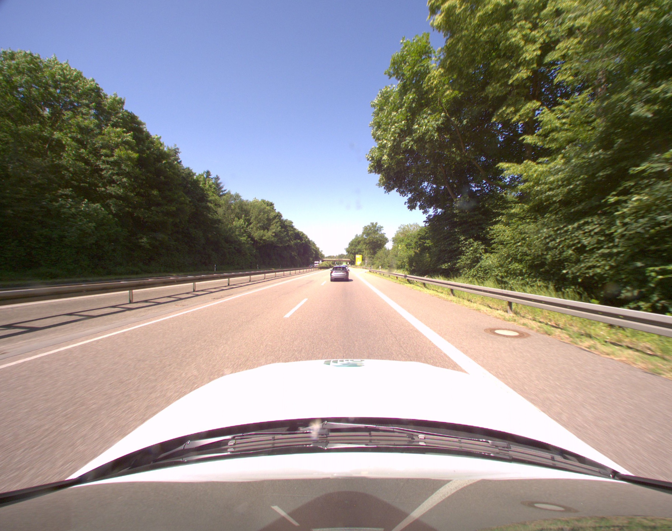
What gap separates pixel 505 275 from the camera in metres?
9.70

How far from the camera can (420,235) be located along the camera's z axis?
62.5 m

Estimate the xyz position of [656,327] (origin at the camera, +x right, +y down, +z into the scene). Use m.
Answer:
(4.81, 0.96, 3.83)

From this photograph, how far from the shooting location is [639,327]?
4039mm

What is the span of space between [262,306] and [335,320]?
12.5 ft

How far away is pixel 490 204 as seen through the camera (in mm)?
14242

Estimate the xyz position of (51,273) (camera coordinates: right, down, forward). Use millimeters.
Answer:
(-22389, 726, 19476)

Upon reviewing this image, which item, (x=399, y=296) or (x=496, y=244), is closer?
(x=496, y=244)

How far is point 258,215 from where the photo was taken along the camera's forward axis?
68771 millimetres

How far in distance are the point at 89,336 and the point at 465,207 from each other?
1593cm

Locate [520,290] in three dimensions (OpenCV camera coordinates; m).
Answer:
(5.98, 0.86, 8.35)

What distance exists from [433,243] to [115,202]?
101 feet

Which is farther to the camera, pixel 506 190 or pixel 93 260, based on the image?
pixel 93 260

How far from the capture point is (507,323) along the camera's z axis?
249 inches

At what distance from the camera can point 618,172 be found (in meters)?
5.88

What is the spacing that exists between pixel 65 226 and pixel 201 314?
23.6 m

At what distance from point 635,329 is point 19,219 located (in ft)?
112

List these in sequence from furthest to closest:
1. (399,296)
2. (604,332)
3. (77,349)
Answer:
1. (399,296)
2. (604,332)
3. (77,349)

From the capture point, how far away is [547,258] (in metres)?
7.46

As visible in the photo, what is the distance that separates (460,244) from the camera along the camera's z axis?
562 inches

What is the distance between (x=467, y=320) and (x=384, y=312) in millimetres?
2377

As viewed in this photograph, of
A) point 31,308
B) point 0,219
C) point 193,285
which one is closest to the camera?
point 31,308

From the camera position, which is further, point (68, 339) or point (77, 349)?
point (68, 339)
